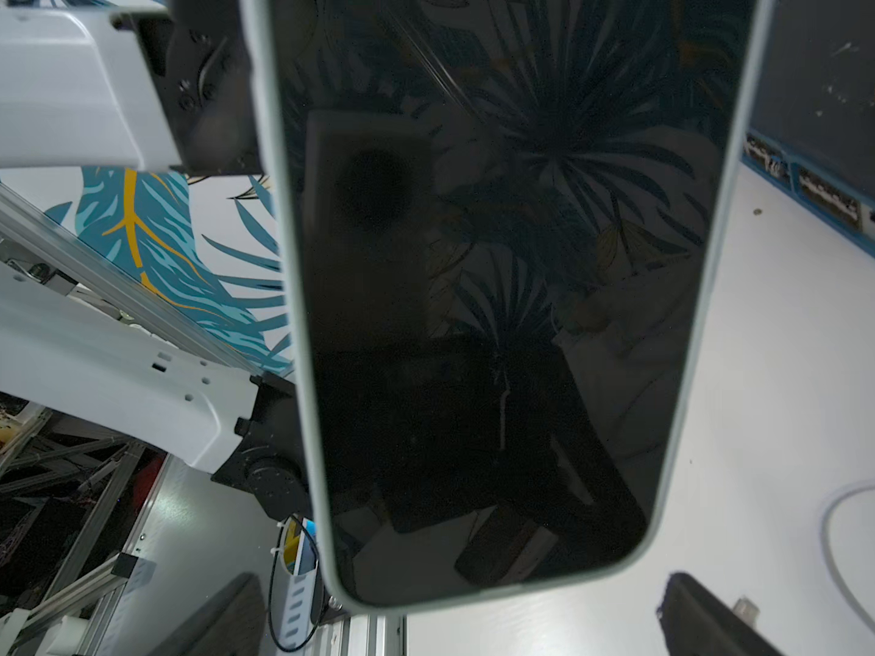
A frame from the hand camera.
Operator: I need the offset from my fingertips to the phone along my own left/right, up/down and forward/back axes. Give it in cm.
Robot: It needs 0.5 cm to the right, 8.7 cm up and 0.6 cm forward.
